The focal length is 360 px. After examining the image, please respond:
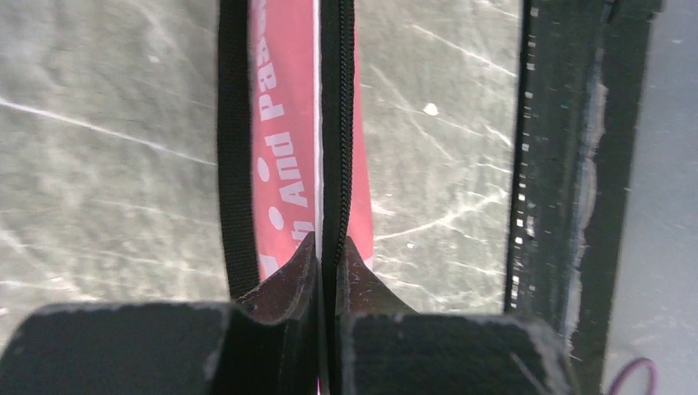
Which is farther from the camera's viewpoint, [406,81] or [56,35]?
[406,81]

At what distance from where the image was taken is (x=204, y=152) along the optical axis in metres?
0.224

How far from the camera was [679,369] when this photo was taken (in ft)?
1.345

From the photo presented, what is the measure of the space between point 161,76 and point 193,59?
0.021 m

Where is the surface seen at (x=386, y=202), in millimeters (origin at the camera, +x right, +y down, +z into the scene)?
(29, 2, 266)

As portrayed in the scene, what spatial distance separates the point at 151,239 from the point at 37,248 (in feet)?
0.205

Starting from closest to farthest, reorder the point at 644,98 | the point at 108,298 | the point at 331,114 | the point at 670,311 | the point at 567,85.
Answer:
the point at 331,114 < the point at 108,298 < the point at 567,85 < the point at 644,98 < the point at 670,311

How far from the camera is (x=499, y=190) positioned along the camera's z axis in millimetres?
290

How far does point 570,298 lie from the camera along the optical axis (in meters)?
0.336

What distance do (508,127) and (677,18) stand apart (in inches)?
6.88

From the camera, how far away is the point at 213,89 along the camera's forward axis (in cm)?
21.7

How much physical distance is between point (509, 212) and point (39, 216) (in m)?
0.332

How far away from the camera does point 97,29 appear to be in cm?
19.5

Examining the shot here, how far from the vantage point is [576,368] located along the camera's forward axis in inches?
14.22

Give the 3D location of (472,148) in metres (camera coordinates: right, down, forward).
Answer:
(0.097, -0.040, 0.275)

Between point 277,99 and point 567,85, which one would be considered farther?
point 567,85

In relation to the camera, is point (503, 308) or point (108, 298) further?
point (503, 308)

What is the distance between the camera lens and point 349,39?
0.373 ft

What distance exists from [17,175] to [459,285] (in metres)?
0.314

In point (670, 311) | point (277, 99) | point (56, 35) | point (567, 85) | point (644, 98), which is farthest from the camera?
point (670, 311)

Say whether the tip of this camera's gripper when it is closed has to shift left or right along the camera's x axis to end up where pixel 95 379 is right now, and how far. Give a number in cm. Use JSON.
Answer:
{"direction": "left", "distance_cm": 1.6}

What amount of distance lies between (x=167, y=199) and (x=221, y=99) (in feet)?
0.242

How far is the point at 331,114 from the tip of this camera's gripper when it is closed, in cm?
5.7

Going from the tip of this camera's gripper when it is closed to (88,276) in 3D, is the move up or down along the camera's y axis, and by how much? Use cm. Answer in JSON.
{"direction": "down", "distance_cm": 3.2}

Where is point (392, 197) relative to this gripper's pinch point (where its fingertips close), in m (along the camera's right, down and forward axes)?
(0.039, -0.019, 0.117)

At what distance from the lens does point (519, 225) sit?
0.997 feet

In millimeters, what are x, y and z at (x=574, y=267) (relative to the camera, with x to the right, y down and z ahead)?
(210, 63, 327)
